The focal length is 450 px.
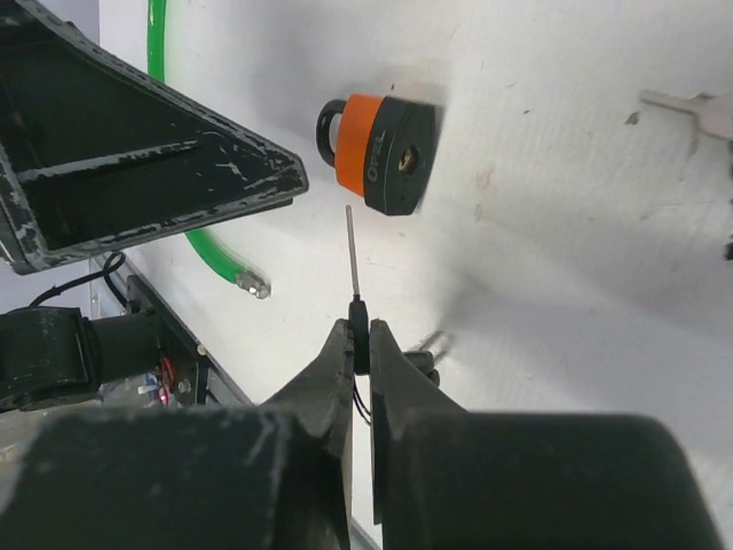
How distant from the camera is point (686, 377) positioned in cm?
13.0

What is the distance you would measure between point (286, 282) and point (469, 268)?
0.135 m

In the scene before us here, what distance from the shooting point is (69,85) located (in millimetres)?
125

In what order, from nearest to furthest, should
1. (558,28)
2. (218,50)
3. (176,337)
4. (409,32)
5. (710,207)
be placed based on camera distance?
(710,207)
(558,28)
(409,32)
(218,50)
(176,337)

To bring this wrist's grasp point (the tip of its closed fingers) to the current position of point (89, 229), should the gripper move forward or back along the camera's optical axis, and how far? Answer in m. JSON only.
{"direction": "back", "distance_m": 0.022}

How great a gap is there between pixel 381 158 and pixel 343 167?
27 mm

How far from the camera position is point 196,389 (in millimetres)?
391

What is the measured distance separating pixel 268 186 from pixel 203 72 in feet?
0.798

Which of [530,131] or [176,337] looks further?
[176,337]

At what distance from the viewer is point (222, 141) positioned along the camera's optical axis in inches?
5.47

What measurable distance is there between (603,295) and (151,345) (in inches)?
16.13

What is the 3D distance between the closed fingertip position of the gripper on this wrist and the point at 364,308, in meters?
0.010

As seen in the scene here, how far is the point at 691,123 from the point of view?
0.123 m

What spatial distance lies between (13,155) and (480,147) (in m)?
0.148

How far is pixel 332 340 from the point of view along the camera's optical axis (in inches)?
4.77

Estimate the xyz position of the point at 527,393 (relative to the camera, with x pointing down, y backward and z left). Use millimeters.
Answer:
(44, -168, -60)

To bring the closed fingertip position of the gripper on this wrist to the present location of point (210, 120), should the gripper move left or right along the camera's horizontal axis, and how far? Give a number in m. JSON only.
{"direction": "left", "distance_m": 0.047}

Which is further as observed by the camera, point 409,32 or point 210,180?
point 409,32

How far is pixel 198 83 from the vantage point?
339mm

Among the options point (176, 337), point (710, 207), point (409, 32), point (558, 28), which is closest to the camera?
point (710, 207)

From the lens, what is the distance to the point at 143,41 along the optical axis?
411 millimetres

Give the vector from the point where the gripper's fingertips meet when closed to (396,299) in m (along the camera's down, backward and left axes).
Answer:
(-0.007, -0.063, -0.015)

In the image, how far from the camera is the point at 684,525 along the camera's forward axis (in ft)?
0.097

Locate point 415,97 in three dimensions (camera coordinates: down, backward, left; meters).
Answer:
(-0.077, -0.191, -0.020)

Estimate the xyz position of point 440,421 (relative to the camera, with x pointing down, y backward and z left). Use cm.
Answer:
(1.1, -3.4, -0.5)

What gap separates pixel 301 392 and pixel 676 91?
0.428ft

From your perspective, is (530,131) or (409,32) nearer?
(530,131)
